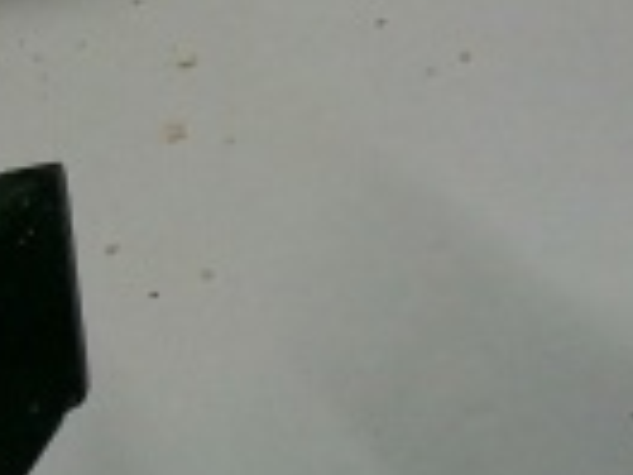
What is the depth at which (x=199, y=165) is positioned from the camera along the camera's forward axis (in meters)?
0.156

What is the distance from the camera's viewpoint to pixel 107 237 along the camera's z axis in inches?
6.12

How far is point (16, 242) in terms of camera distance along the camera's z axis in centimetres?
8.5

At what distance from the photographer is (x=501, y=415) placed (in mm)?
123

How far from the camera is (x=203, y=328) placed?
0.468ft

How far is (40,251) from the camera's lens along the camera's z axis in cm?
8.8

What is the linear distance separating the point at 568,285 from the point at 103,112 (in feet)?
0.262

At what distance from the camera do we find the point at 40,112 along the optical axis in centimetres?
17.2

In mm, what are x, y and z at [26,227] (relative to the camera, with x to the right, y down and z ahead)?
(-22, -1, 86)

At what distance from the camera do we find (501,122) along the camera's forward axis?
0.141 meters

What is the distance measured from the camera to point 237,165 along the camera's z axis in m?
0.154

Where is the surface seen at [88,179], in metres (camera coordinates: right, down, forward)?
(-0.033, -0.009, 0.162)

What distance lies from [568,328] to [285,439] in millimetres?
37

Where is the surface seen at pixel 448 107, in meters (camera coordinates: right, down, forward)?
(0.019, -0.018, 0.145)

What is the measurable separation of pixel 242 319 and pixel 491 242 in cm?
3.4

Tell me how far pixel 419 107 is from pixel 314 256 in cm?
2.6

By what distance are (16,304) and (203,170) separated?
7.2cm
